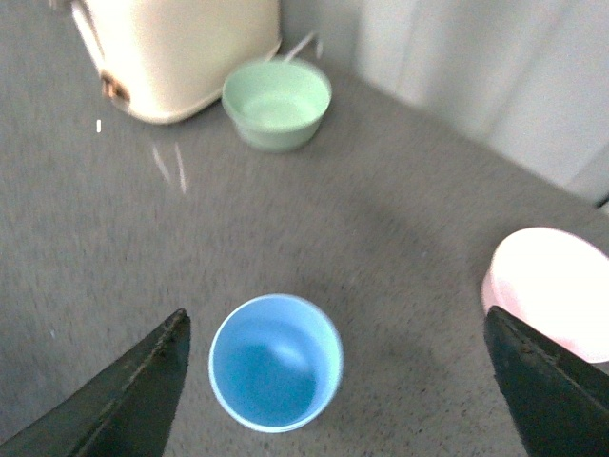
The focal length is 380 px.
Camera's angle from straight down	38°
